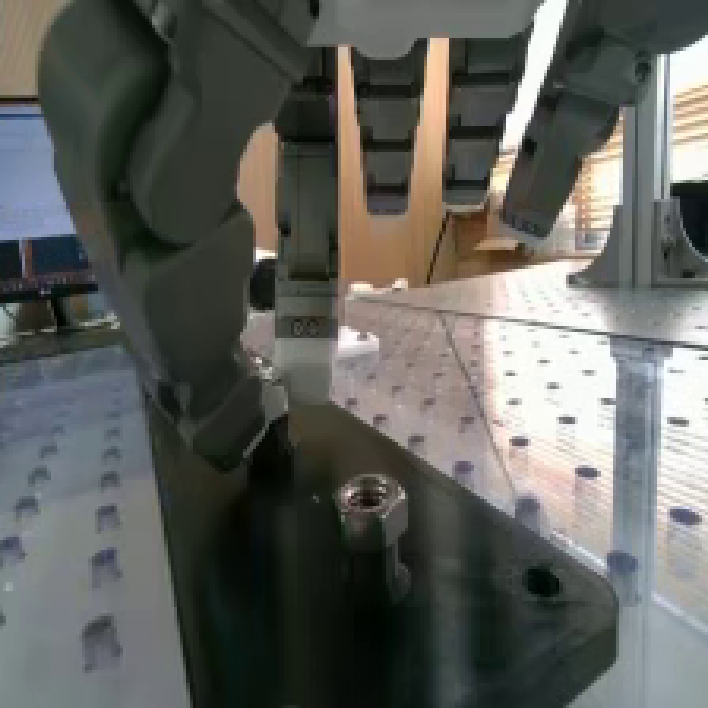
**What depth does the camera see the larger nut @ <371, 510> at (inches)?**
2.9 inches

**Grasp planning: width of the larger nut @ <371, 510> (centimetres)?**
1.2 centimetres

